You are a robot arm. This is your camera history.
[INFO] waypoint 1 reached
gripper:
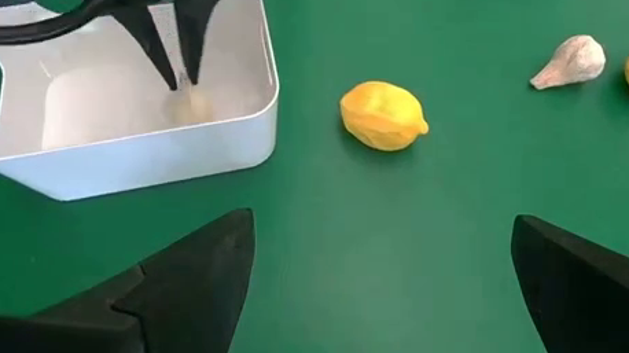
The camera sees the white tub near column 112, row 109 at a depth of 366 millimetres.
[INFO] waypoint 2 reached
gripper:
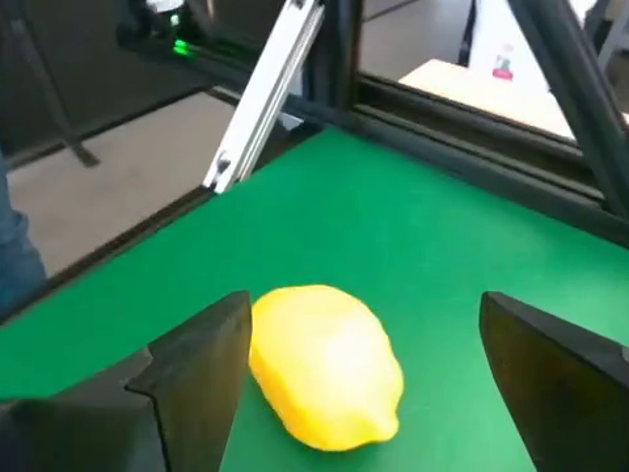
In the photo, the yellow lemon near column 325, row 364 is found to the left of the gripper.
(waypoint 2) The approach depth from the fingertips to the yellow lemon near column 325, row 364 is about 21 millimetres.
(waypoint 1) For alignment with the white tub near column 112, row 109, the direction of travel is left.
